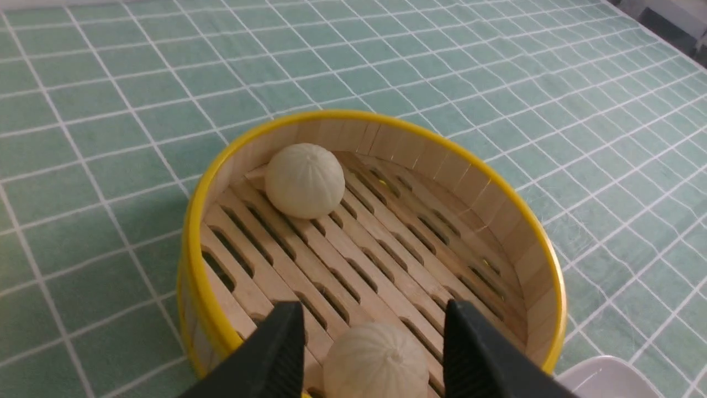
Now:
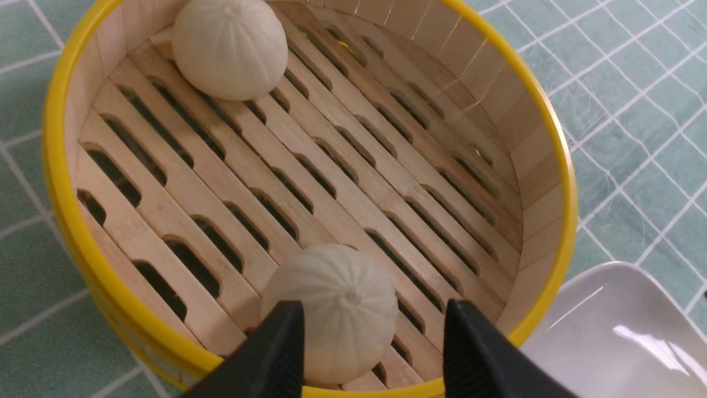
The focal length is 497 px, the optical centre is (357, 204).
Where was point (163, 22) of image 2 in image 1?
[255, 164]
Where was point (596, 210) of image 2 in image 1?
[590, 318]
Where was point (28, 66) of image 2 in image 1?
[152, 191]
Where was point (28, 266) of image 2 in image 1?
[145, 336]
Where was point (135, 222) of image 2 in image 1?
[231, 303]
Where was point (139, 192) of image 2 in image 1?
[234, 282]
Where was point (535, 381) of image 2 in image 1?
on the gripper
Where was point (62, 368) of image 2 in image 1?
out of view
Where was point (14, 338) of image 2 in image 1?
[132, 391]
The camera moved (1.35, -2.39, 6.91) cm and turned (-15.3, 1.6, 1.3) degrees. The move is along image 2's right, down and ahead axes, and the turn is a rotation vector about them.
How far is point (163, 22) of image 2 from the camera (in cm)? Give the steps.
Same point in image 1: (255, 164)
Lens distortion: small
Without the rotation = (255, 164) rotated by (15.3, -1.6, -1.3) degrees = (231, 26)
Parallax in x = 231 - 163 = 68 px
Pixels from centre = 231 - 357 = -126 px
Depth = (focal length × move right - pixels from centre × move ahead) / parallax = (497 × 1.35 - (-126) × 6.91) / 68 = (670.95 - (-870.66)) / 68 = 1541.61 / 68 = 22.7 cm
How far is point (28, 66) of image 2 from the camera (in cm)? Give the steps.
Same point in image 1: (152, 191)
Lens distortion: small
Without the rotation = (152, 191) rotated by (15.3, -1.6, -1.3) degrees = (124, 58)
Parallax in x = 124 - 28 = 96 px
Pixels from centre = 124 - 357 = -233 px
Depth = (focal length × move right - pixels from centre × move ahead) / parallax = (497 × 1.35 - (-233) × 6.91) / 96 = (670.95 - (-1610.03)) / 96 = 2280.98 / 96 = 23.8 cm
